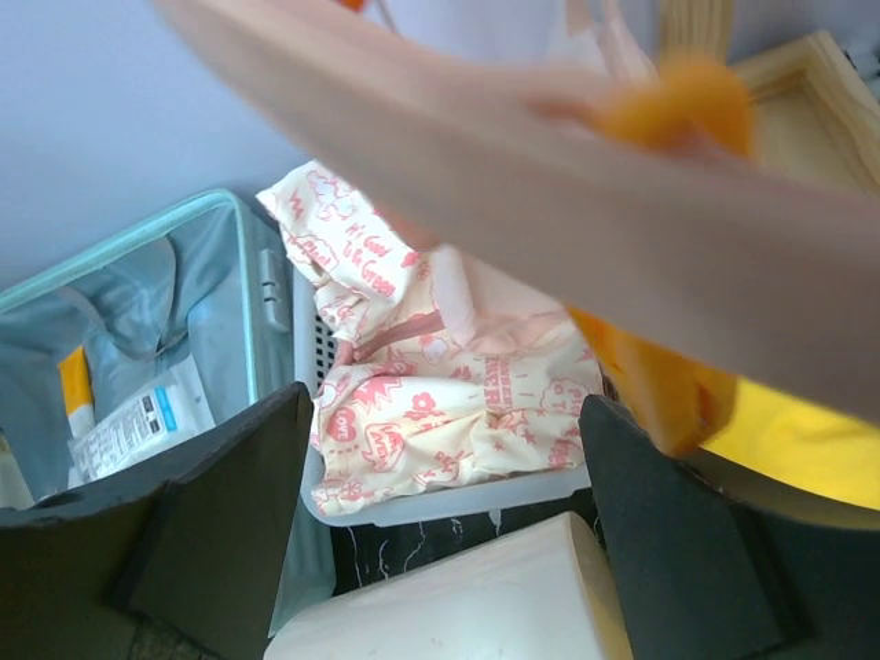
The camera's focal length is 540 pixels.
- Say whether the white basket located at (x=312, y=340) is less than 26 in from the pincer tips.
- yep
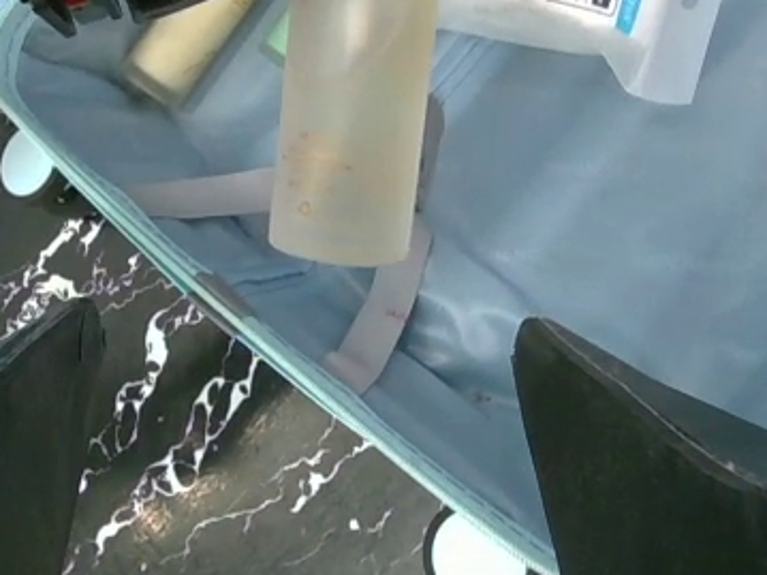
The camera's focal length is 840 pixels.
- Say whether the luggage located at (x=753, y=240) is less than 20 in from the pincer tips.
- yep
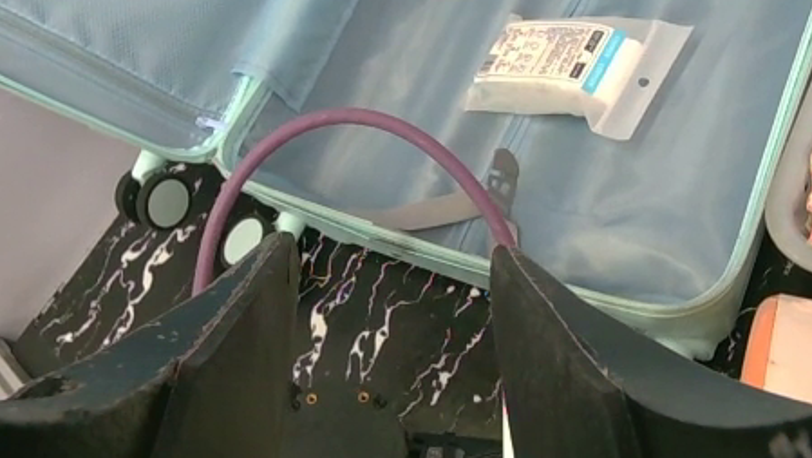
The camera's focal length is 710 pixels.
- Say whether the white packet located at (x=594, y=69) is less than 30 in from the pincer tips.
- yep
